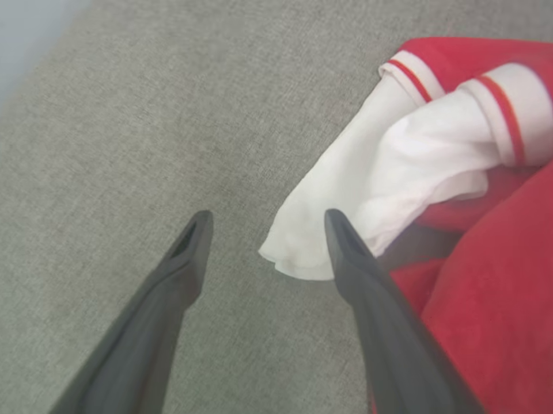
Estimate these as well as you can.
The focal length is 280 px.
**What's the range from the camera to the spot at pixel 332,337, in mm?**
The camera is 142 mm from the spot at pixel 332,337.

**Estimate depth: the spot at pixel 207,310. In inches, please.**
It's roughly 5.7 in from the lens.

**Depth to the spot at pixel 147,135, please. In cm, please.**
That's 16.0 cm.

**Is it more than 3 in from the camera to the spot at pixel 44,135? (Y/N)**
Y

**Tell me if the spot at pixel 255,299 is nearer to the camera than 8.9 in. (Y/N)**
Y

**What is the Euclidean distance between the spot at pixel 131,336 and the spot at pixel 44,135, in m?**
Roughly 0.168 m in a straight line.

